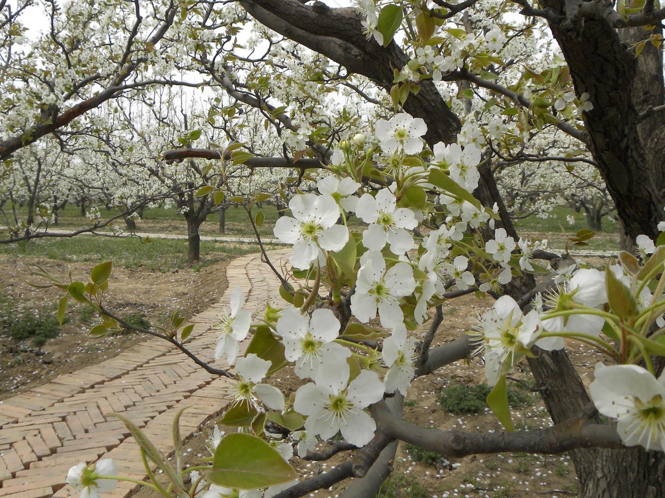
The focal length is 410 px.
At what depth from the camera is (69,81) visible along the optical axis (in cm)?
506

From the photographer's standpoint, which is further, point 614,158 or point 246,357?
point 614,158

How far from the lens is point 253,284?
21.2 feet

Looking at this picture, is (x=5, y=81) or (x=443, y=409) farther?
(x=5, y=81)

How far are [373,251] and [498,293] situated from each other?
0.99 metres

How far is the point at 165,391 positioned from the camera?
131 inches

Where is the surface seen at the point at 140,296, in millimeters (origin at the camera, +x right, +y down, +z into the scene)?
(-3152, 777, 6695)

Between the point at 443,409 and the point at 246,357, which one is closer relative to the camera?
the point at 246,357

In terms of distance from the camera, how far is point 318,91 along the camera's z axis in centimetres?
338

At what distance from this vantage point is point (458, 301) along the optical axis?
666cm

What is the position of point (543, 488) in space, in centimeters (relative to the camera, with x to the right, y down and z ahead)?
(133, 151, 256)

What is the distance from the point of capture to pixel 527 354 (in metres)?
0.50

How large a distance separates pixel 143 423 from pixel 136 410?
0.24m

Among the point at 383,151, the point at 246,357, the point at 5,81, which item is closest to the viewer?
the point at 246,357

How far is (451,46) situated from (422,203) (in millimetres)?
1332

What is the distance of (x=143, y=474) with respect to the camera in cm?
228

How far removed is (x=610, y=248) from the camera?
13.6 m

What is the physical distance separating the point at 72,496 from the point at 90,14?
5248 millimetres

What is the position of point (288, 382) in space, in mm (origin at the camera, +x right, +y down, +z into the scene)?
(-406, 1227, 3742)

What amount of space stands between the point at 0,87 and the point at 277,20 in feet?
18.3

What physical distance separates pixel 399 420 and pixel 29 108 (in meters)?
5.69

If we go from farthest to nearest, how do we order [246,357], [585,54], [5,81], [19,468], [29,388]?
[5,81] > [29,388] > [19,468] > [585,54] > [246,357]

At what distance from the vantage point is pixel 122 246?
1234 cm
